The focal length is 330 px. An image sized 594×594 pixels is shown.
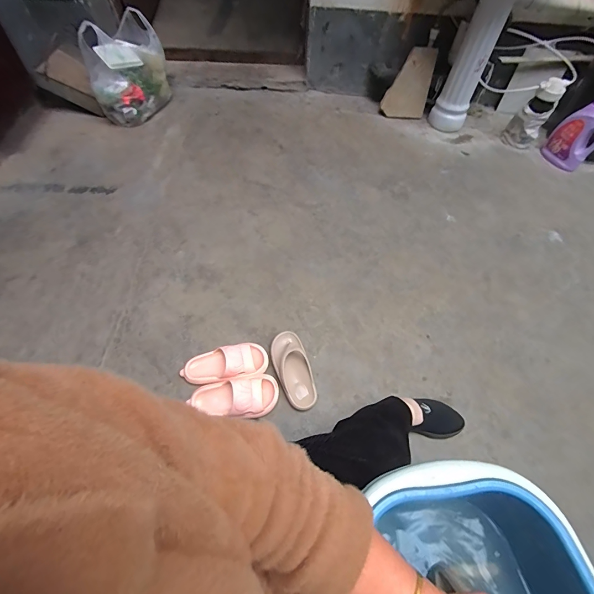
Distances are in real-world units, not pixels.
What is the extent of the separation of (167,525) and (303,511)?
0.166 meters

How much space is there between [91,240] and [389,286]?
1060mm

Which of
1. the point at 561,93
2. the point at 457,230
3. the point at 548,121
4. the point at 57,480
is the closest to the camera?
the point at 57,480

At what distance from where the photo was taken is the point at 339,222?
137.7 cm

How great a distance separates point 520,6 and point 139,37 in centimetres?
184.9

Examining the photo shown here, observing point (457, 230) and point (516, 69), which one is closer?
point (457, 230)

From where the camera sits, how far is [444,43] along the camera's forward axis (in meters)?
1.695

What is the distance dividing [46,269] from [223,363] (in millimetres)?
693

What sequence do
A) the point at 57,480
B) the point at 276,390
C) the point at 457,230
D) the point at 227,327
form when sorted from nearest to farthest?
the point at 57,480 → the point at 276,390 → the point at 227,327 → the point at 457,230

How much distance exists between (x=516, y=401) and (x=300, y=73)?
1.958 meters

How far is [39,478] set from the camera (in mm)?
131

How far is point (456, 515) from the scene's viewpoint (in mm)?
509

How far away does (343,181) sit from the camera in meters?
1.523

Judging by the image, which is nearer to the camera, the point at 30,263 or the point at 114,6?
the point at 30,263

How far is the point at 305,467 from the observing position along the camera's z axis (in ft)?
1.052

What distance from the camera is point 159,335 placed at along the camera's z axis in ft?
3.350

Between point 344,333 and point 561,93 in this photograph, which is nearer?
point 344,333

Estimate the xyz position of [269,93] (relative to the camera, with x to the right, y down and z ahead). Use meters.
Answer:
(-0.165, -1.199, 1.958)

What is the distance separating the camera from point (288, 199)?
1.396 meters

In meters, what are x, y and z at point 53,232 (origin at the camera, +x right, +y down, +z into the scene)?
(-0.846, -0.224, 1.153)

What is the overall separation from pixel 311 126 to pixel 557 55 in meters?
1.354

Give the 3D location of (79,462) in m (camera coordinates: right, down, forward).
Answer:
(-0.092, 0.070, 0.140)

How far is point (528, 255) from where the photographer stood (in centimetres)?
134.8
